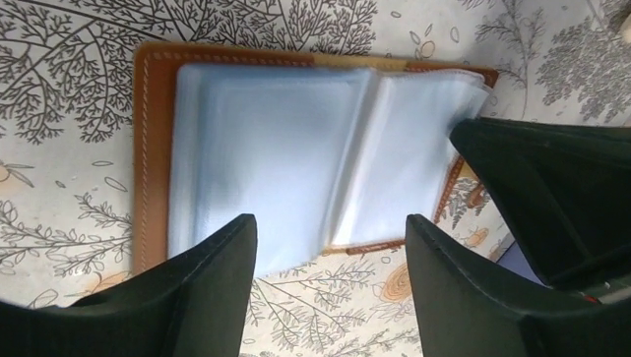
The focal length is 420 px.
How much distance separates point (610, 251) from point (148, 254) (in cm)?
17.8

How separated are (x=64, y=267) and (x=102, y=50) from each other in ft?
0.28

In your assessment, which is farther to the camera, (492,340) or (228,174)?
(228,174)

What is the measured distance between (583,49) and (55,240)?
0.26 metres

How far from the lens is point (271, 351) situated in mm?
256

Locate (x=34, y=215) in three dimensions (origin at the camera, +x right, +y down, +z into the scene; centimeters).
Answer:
(-9.2, 1.2, 14.4)

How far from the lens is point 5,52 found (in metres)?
0.11

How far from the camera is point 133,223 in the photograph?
16.2 centimetres

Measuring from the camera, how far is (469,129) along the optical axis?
190mm

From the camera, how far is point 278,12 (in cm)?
13.7

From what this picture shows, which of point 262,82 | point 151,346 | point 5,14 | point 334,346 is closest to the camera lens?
point 151,346

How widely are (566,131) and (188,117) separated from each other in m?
0.15

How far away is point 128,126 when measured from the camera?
14.0 centimetres

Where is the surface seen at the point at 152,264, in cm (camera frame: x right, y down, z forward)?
(-6.5, 3.4, 17.4)

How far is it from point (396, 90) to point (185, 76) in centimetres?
8.4

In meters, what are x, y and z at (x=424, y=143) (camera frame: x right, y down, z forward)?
(0.052, -0.017, 0.197)

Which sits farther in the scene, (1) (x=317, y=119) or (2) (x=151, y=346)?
(1) (x=317, y=119)

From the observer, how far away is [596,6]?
20.0 centimetres

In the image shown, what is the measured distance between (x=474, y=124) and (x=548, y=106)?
0.08 m

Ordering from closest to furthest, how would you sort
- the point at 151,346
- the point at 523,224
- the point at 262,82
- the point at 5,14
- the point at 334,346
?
the point at 151,346 < the point at 5,14 < the point at 262,82 < the point at 523,224 < the point at 334,346

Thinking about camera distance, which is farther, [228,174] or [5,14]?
[228,174]

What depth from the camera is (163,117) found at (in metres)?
0.14

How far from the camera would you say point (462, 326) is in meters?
0.08
